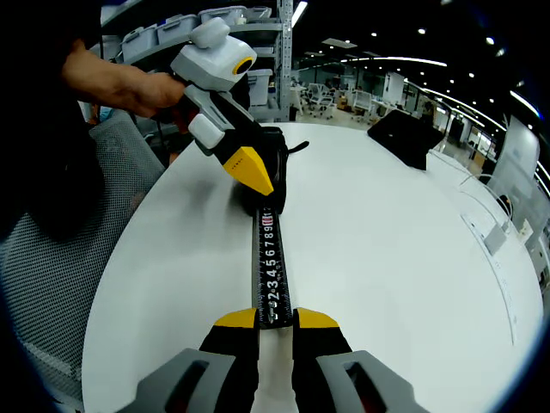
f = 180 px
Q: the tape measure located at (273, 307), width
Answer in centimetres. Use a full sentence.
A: The tape measure located at (273, 307) has a width of 2.5 centimetres.
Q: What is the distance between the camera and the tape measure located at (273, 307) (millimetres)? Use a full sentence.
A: Along the camera's viewing axis, the tape measure located at (273, 307) is 113 millimetres out.
